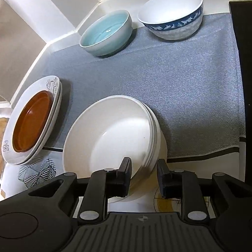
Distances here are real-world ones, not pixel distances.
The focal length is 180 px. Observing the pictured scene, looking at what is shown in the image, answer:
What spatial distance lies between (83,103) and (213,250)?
312mm

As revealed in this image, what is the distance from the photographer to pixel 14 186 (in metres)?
0.32

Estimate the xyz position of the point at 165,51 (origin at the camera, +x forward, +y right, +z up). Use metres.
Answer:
(0.275, 0.064, 0.122)

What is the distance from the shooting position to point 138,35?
338 millimetres

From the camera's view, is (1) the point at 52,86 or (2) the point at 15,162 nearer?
(2) the point at 15,162

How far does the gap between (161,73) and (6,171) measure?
41.8cm

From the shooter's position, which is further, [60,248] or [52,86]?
[52,86]

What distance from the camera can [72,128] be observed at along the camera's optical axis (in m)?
0.20

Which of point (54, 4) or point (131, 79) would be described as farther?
point (54, 4)

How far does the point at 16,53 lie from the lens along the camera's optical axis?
424 millimetres

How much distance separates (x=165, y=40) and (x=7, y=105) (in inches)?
17.89

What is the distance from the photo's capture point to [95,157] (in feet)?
0.67

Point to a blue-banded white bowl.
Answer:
(172,14)

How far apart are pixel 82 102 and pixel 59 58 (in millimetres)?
229

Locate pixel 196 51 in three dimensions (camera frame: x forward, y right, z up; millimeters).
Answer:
(243, 105, 114)

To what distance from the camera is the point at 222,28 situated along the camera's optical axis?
0.22m

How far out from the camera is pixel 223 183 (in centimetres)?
7.4

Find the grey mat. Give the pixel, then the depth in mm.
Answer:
(182,77), 235 mm

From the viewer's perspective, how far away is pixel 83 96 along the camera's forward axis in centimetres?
33.5

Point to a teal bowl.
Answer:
(106, 34)
